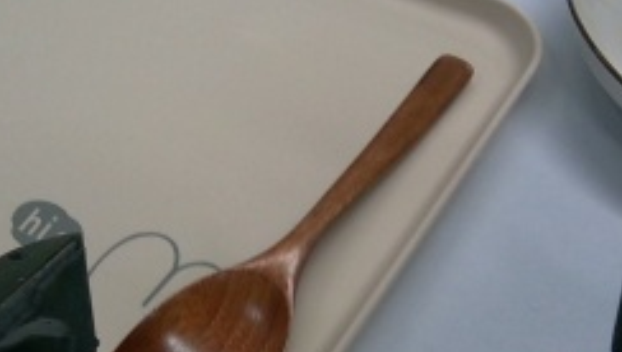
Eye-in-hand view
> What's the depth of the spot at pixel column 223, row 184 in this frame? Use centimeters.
20.3 cm.
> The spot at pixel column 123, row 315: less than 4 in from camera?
No.
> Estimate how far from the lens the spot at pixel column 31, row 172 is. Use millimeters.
214 mm.
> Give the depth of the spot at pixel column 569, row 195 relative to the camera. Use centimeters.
19.2 cm.
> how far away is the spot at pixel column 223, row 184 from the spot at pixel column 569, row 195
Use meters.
0.122 m.
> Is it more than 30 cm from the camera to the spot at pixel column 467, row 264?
No.
